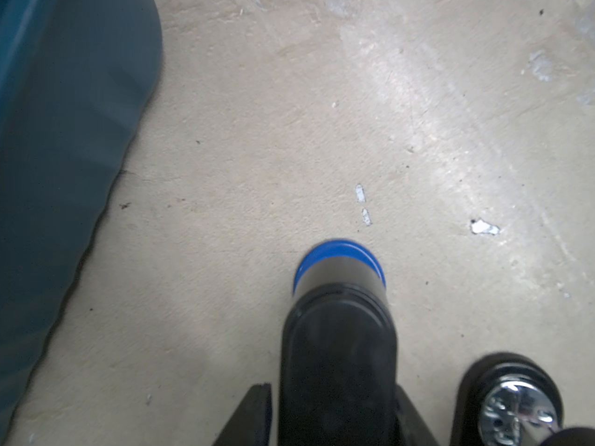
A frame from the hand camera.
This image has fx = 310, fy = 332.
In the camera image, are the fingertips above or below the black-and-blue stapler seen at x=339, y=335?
Below.

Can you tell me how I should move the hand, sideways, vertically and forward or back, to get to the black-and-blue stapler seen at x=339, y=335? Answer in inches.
Right by 0.1 inches, then up by 1.4 inches, then back by 0.4 inches.

